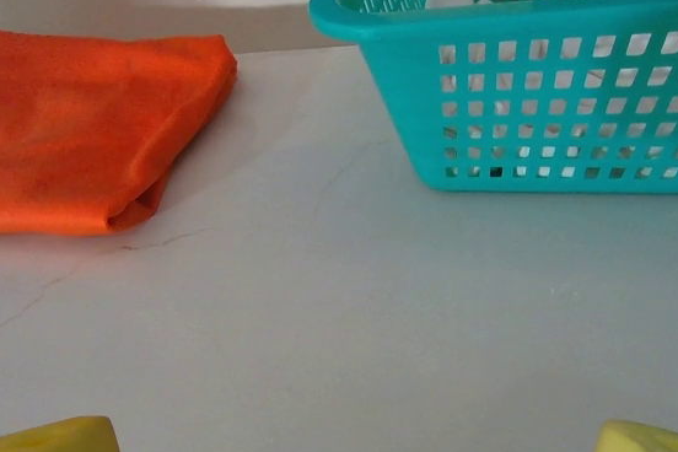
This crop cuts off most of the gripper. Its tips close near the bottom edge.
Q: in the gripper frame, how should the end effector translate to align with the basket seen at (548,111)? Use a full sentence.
Before approaching the basket seen at (548,111), the arm must first move 7.7 cm to the right and 4.3 cm up.
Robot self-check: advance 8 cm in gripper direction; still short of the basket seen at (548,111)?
Yes.
